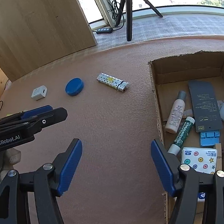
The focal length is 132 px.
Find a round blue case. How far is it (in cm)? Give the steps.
Pixel: (74, 86)
Endpoints: (67, 94), (81, 79)
Apparent size = sqrt((81 - 67)^2 + (94 - 79)^2) = 21 px
True size: about 5.0 cm
Depth = focal length * true size / apparent size = 132 * 5.0 / 21 = 31.4 cm
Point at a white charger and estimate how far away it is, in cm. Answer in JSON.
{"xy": [39, 92], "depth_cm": 34.7}
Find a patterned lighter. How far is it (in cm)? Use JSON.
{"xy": [113, 82], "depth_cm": 28.1}
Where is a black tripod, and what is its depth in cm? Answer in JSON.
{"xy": [129, 6], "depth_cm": 29.5}
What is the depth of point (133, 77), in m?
0.284
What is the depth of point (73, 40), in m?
0.390
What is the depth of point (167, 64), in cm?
20.8
